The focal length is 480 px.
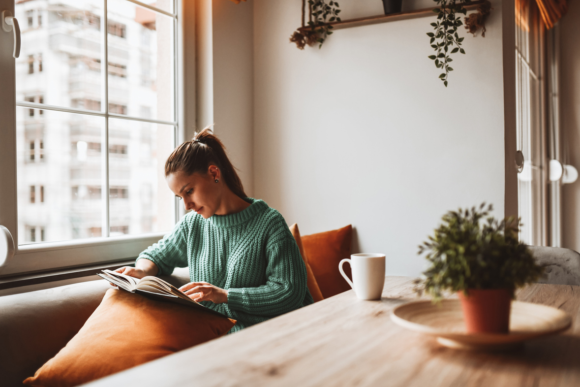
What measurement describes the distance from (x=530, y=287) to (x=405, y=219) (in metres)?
1.04

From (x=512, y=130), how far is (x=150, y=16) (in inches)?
67.5

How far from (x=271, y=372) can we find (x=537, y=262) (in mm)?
1549

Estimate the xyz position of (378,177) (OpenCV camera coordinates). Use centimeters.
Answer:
(43, -8, 235)

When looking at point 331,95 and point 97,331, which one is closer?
point 97,331

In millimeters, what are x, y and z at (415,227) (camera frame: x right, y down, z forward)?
(590, 158, 2266)

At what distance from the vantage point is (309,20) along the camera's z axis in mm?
2463

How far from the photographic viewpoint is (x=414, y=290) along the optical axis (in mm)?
742

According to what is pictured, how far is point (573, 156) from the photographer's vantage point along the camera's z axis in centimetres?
367

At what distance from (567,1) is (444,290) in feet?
12.2

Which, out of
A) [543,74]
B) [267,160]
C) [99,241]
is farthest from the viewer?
[543,74]

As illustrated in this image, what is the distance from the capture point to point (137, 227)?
2105 mm

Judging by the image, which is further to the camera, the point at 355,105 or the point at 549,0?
the point at 549,0

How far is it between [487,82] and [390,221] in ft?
2.49

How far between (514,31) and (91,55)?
1869 mm

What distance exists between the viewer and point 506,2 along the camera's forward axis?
212 centimetres

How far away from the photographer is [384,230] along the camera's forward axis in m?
2.33

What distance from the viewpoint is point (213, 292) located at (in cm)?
144

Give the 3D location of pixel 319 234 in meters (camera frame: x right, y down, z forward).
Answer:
(0.14, 0.20, 2.35)

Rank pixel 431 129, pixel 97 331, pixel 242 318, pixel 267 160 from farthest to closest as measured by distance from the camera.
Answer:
pixel 267 160 → pixel 431 129 → pixel 242 318 → pixel 97 331

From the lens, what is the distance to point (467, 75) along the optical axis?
215 cm

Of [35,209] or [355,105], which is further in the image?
[355,105]

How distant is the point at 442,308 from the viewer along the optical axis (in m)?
0.87
